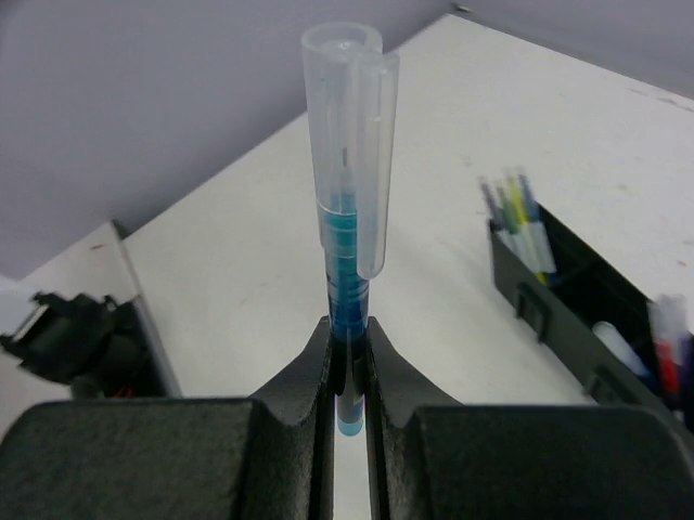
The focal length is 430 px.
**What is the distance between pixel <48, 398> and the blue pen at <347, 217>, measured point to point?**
63.3 cm.

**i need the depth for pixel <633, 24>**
54.6 cm.

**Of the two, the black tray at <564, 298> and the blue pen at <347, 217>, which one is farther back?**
The black tray.

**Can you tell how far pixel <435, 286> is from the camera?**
47.4 cm.

